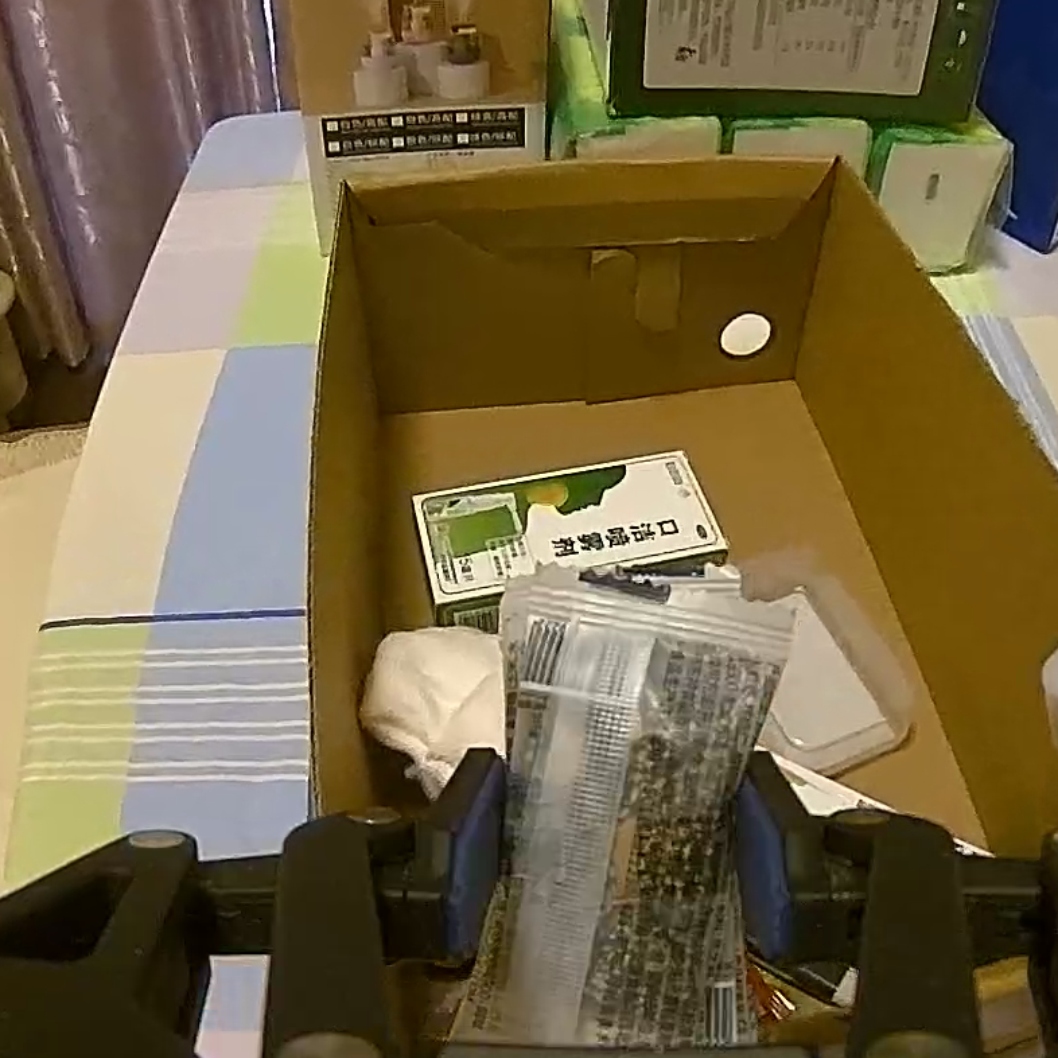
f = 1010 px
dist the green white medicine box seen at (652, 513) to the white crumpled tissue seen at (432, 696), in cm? 12.8cm.
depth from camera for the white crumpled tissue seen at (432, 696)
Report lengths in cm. 30.6cm.
